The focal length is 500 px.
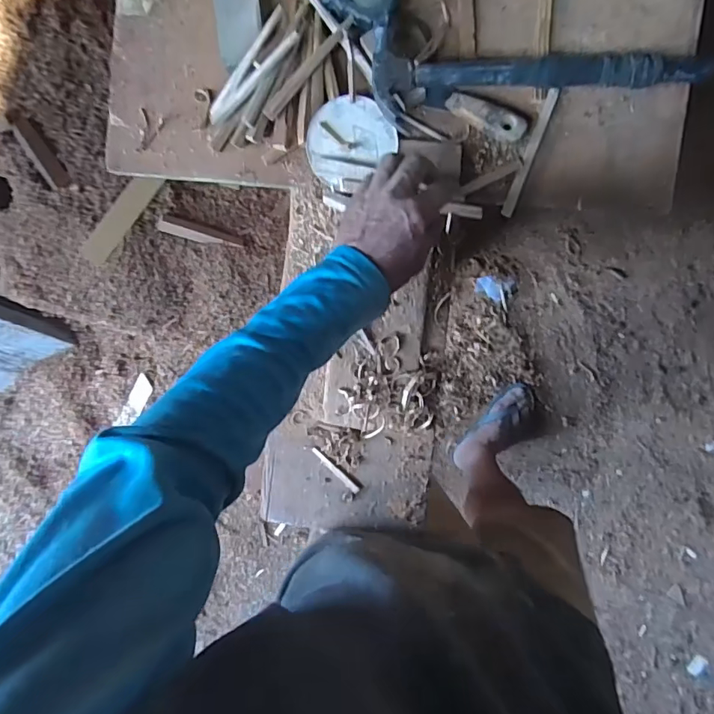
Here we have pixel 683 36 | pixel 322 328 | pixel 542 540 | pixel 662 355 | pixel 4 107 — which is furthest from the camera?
pixel 662 355

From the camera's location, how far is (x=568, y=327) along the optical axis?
1.203 meters

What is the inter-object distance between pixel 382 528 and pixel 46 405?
3.502 ft

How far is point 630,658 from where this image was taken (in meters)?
1.261

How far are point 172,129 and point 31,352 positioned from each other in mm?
872

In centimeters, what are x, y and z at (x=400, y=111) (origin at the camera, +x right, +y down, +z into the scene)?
(4.7, -26.8, 54.4)

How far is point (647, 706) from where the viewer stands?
50.55 inches

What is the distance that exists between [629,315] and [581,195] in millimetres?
757

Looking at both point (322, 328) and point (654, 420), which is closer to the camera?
point (322, 328)

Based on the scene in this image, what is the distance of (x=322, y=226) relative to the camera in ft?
1.884

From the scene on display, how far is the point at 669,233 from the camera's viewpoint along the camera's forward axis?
3.709 feet

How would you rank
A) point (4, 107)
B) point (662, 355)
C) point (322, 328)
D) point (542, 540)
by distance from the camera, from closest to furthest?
point (322, 328)
point (542, 540)
point (4, 107)
point (662, 355)

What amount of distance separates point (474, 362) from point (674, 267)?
500 mm

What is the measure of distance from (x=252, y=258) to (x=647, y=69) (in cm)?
76.7

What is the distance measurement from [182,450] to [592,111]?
0.523 metres

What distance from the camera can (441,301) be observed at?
56.3cm

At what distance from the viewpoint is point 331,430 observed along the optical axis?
0.595 meters

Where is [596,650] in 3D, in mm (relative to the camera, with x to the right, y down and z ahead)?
(247, 302, 515)

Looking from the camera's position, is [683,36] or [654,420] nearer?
[683,36]

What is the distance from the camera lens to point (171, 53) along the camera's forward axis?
0.578 m

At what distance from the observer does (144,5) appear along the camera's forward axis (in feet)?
1.915

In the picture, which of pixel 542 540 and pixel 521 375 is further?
pixel 521 375

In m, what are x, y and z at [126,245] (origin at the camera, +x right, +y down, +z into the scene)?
(-0.446, -0.216, 0.965)
